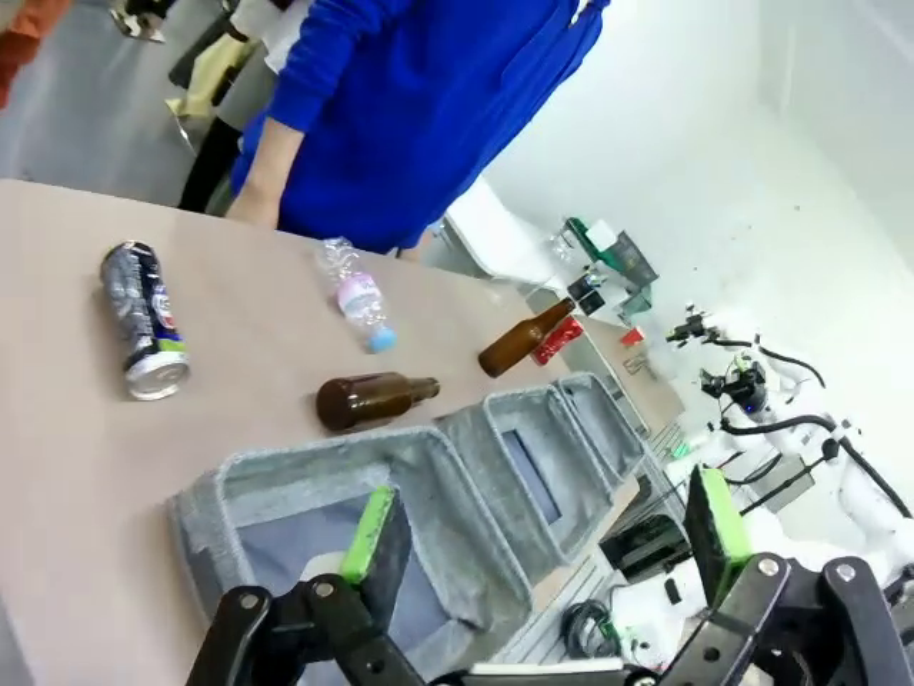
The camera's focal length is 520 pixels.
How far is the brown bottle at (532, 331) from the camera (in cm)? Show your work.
Physical size ≈ 19.3 cm
Endpoints: (483, 369), (573, 301)
Size in pixels = √((573 − 483)² + (369 − 301)²) = 113 px
Distance = focal length × physical size / size in pixels = 520 × 19.3 / 113 = 88.8 cm
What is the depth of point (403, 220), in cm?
87.4
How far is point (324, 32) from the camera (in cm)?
60.0
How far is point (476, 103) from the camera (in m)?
0.732
